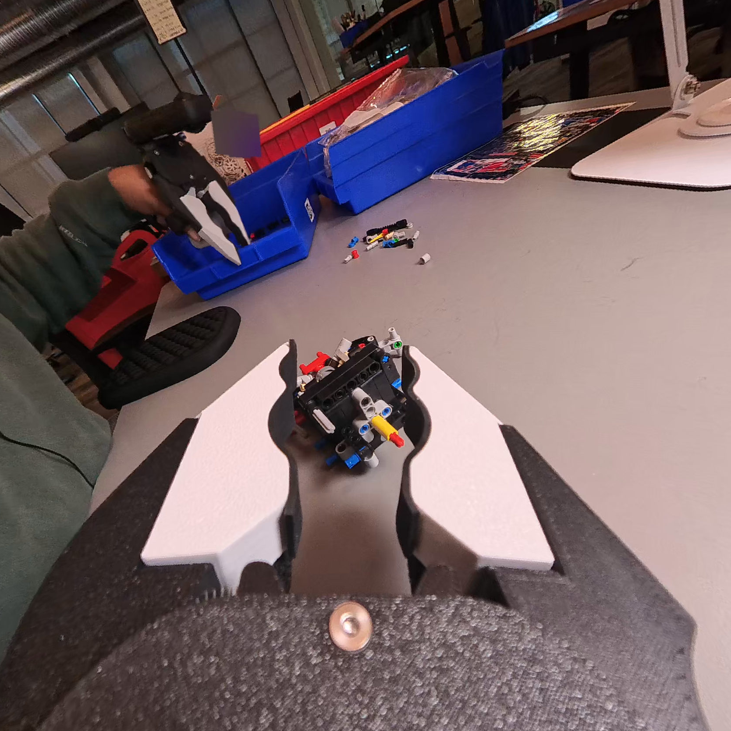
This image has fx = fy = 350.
Say whether the point at x=624, y=347 sits closer to the lens than the point at x=233, y=323 does.
A: Yes
B: No
A

Ranking the point at x=591, y=67 and the point at x=368, y=362 by distance from the camera, which comes out farther?
A: the point at x=368, y=362
B: the point at x=591, y=67
B

Depth to the point at x=547, y=455, please.
A: 17.0 cm
B: 11.2 cm
A

Is the separation between the point at x=487, y=208 and the camera under 30 cm?
A: No
B: Yes
A

is the point at x=263, y=173 further away than 200 cm from cam
A: No
B: Yes
A

